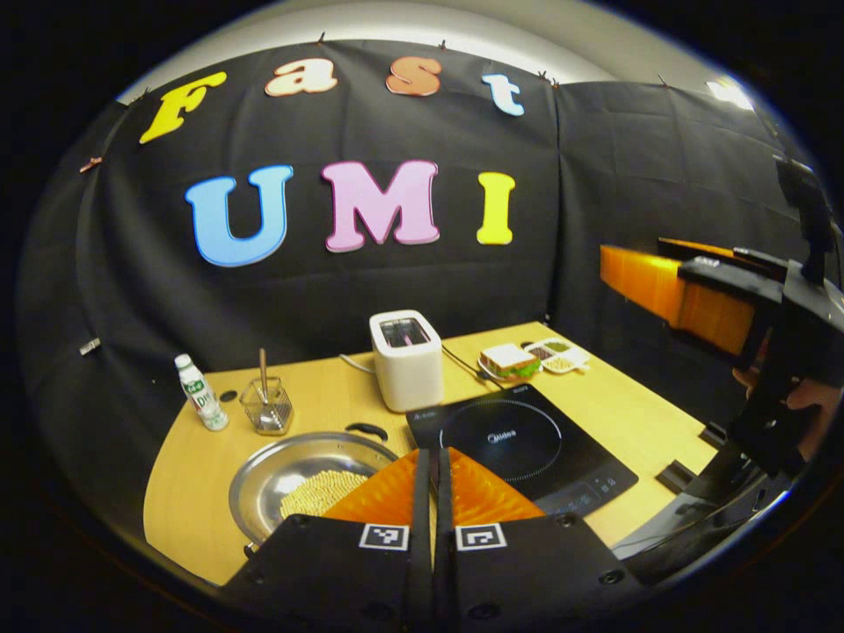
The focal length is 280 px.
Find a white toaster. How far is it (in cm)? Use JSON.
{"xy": [403, 337], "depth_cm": 57.7}
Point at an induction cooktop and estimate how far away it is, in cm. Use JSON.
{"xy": [505, 427], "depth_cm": 41.0}
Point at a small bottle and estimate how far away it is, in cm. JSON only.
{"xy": [200, 394], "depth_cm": 41.7}
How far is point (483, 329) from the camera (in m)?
1.021
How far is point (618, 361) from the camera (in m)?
1.004
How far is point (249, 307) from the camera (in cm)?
70.8
